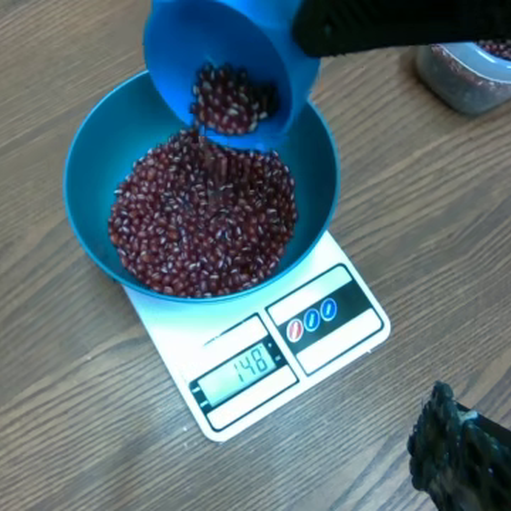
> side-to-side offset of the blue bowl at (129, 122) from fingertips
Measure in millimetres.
I'd say 54 millimetres to the left.
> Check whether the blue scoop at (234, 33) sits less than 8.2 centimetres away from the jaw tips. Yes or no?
No
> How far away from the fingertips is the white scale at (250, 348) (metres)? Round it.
My estimate: 0.23 metres.
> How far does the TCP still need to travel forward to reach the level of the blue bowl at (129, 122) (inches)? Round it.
Roughly 10 inches.
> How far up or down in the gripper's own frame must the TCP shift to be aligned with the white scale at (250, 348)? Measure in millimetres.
Move 127 millimetres down.
